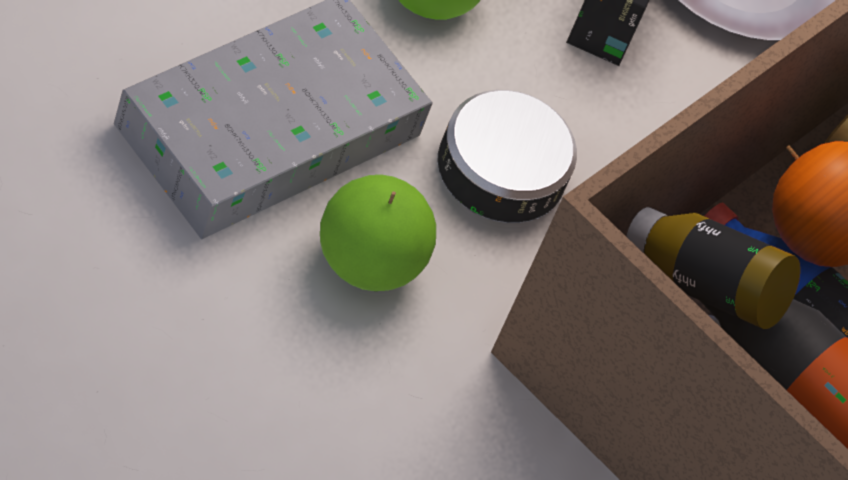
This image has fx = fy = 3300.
Answer this for the image: the surface at (770, 23) closer to the camera than the bottle at (719, 264)? Yes or no? -> no
What's the camera's distance to the surface at (270, 179)? -> approximately 202 cm
I need to know if the can at (507, 156) is closer than 80 cm to the camera. Yes or no? -> no
Checking: how far is the surface at (515, 355) from my camera right now? -> approximately 202 cm
